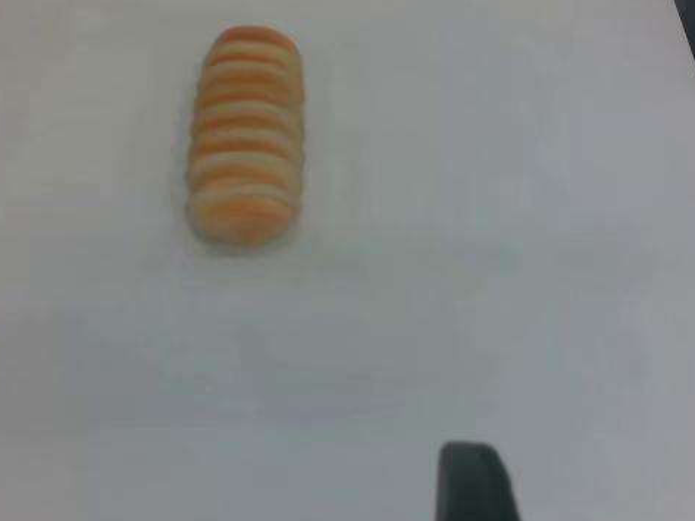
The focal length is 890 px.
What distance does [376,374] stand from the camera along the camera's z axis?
0.459 m

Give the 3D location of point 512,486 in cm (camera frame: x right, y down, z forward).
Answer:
(7.9, 10.9, 43.4)

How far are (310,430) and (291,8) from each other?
0.298 m

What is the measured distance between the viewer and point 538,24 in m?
0.607

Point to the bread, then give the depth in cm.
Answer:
(246,132), 48.4 cm

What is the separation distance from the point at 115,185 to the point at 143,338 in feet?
0.331

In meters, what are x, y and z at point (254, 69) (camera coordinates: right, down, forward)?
(-0.052, -0.108, 0.507)

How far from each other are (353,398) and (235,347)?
0.218ft

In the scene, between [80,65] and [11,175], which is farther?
[80,65]

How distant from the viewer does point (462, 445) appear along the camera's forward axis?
43.9 cm

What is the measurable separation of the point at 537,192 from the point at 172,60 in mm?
239

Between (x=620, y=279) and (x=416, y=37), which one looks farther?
(x=416, y=37)

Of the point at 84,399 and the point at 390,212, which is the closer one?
the point at 84,399

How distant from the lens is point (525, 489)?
0.434 metres

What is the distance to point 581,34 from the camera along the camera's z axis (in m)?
0.605

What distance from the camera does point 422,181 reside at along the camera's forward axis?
1.735ft

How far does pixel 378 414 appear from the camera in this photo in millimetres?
447

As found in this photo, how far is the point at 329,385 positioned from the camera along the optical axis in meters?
0.453
